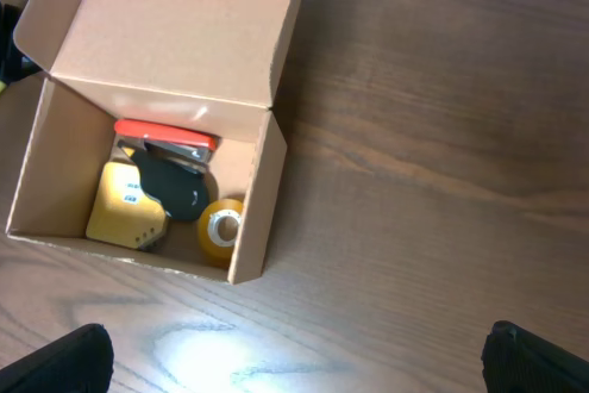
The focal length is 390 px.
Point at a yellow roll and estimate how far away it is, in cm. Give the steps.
Location: (226, 209)
Edge pixels: (209, 257), (225, 198)
Span in pixels = sqrt((225 - 209)^2 + (257 - 198)^2) = 61 px
Physical span: about 5.7 cm
Distance from the camera = focal length * physical span / span in pixels = 390 * 5.7 / 61 = 36.4 cm
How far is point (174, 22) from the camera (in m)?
0.313
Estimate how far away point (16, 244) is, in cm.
41.1
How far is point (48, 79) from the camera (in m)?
0.318
